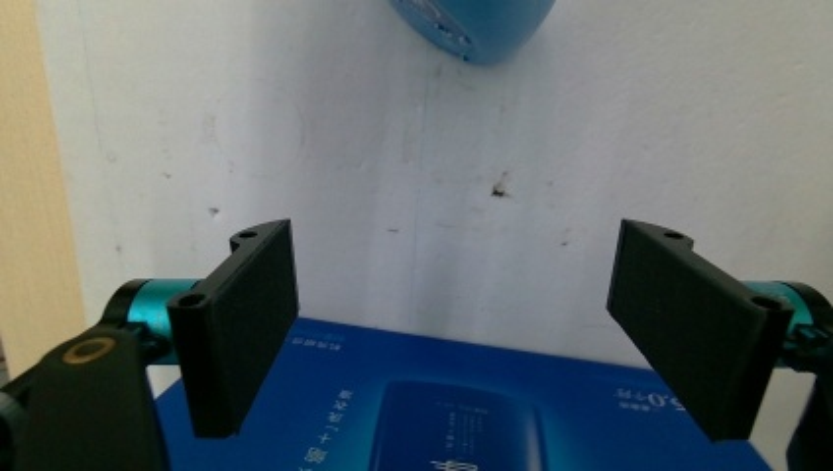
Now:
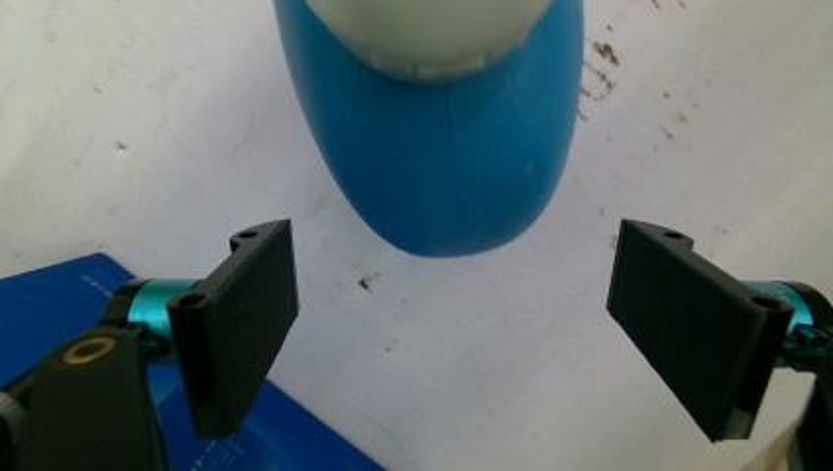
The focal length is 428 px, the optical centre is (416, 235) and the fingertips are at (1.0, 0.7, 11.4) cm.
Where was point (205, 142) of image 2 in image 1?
[273, 158]
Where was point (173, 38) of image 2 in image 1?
[191, 85]
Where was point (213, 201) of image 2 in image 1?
[313, 206]
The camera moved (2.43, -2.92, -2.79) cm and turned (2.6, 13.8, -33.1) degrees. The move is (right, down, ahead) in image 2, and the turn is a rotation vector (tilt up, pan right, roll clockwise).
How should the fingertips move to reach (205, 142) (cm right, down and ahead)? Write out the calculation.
Same point in image 1: (273, 158)
Lens distortion: small
With the camera's turn undone = (273, 158) rotated by (-2.6, -13.8, 33.1) degrees = (224, 68)
Shift in y = 68 − 142 = -74 px
Pixels from centre = 68 − 235 = -167 px
Depth = (focal length × move down − pixels from centre × move ahead) ÷ shift = (428 × (-2.92) − (-167) × (-2.79)) ÷ (-74) = (-1249.76 − 465.93) ÷ (-74) = -1715.69 ÷ (-74) = 23.2 cm
Right of the camera ≈ -11.6 cm
Down from the camera ≈ -5.1 cm
Offset = (right, down, depth) − fingertips = (-11.6, -5.1, 23.2) − (1.0, 0.7, 11.4) = (-12.6, -5.8, 11.8) cm
Between the fingers? no
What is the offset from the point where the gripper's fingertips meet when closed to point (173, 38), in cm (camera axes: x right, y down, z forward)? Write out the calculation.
Same point in image 1: (191, 85)
Lens distortion: small
With the camera's turn undone = (191, 85) rotated by (-2.6, -13.8, 33.1) degrees = (189, -54)
Shift in y = -54 − 38 = -92 px
Pixels from centre = -54 − 235 = -289 px
Depth = (focal length × move down − pixels from centre × move ahead) ÷ shift = (428 × (-2.92) − (-289) × (-2.79)) ÷ (-92) = (-1249.76 − 806.31) ÷ (-92) = -2056.07 ÷ (-92) = 22.3 cm
Right of the camera ≈ -12.8 cm
Down from the camera ≈ -10.5 cm
Offset = (right, down, depth) − fingertips = (-12.8, -10.5, 22.3) − (1.0, 0.7, 11.4) = (-13.8, -11.2, 10.9) cm
Between the fingers? no
